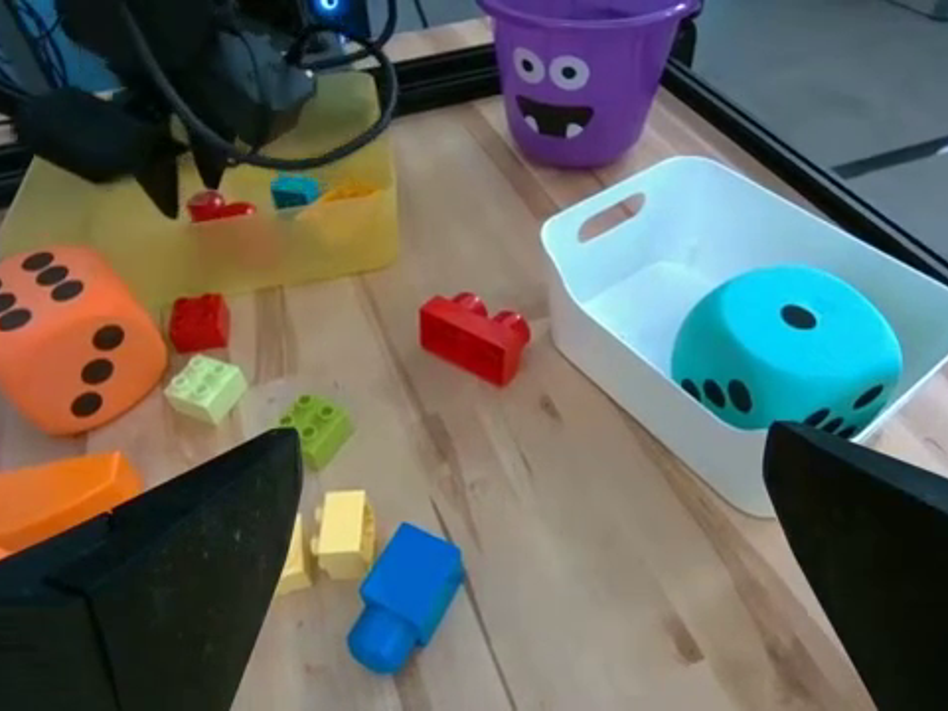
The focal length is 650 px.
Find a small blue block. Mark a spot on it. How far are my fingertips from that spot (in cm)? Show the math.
Where the fingertips would meet: pixel (552, 460), depth ≈ 10.9 cm
Small blue block: pixel (409, 585), depth ≈ 28.1 cm
Ahead = object depth − fingertip depth = 28.1 − 10.9 = 17.2 cm
Right of the fingertips ≈ -4.6 cm
Down from the fingertips ≈ 8.4 cm
Straight-line distance = √(ahead² + right² + down²) = √(17.2² + (-4.6)² + 8.4²) = 19.7 cm
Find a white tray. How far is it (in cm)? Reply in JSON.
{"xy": [713, 228], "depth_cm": 43.2}
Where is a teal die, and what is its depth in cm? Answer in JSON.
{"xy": [789, 346], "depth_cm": 29.2}
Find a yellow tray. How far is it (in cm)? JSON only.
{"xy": [326, 239], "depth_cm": 43.5}
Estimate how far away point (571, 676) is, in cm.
28.2
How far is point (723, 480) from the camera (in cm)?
32.7
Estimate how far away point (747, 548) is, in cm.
32.0
